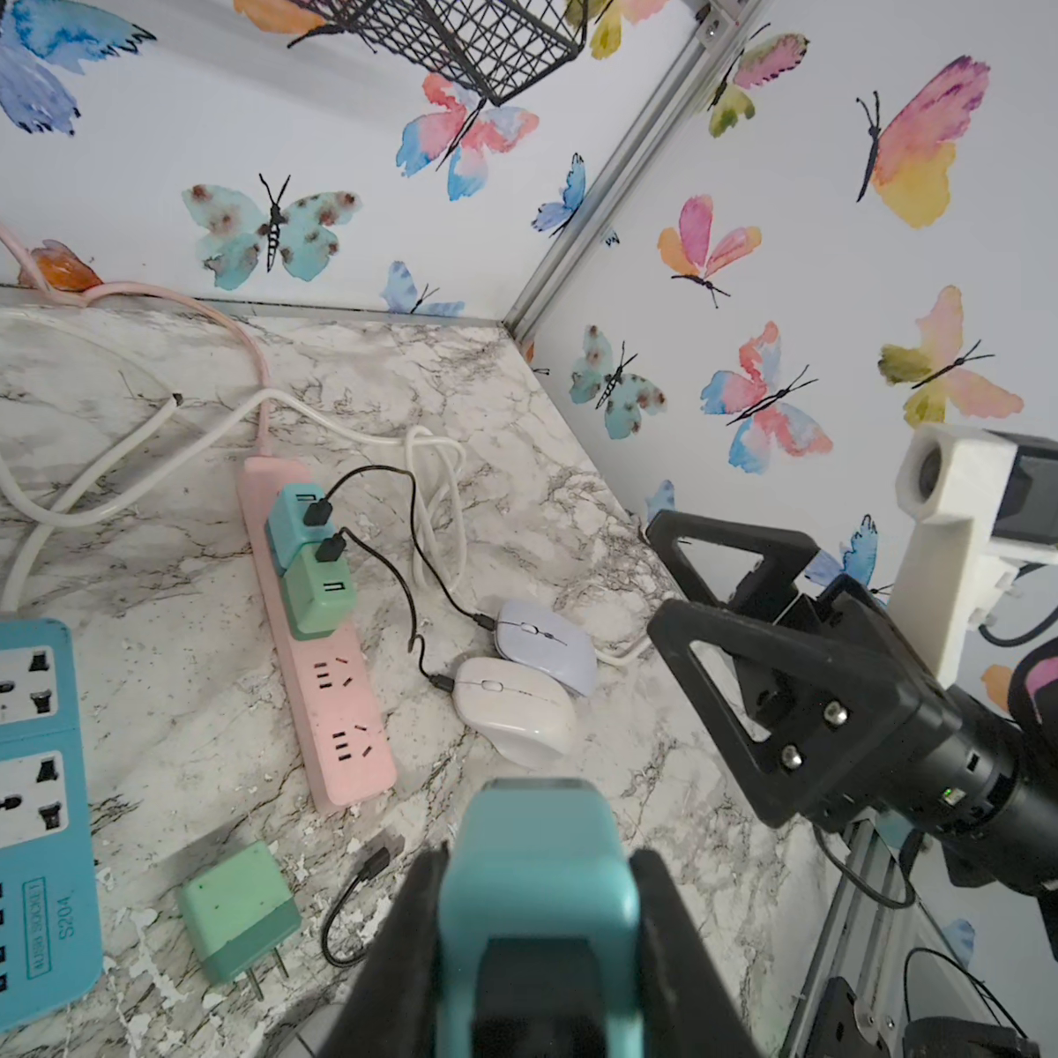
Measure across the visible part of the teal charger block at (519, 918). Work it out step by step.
Real size ~ 2.6 cm
Opposite edges: (438, 918), (639, 918)
Size in pixels = 639 - 438 = 201 px
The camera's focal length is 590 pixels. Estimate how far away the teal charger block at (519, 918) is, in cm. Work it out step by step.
Distance = focal length * real size / size in pixels = 590 * 2.6 / 201 = 7.6 cm
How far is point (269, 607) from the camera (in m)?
0.381
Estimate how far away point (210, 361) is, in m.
0.473
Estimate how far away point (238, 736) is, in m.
0.346
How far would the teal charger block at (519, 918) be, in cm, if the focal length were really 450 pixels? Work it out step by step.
Distance = focal length * real size / size in pixels = 450 * 2.6 / 201 = 5.8 cm
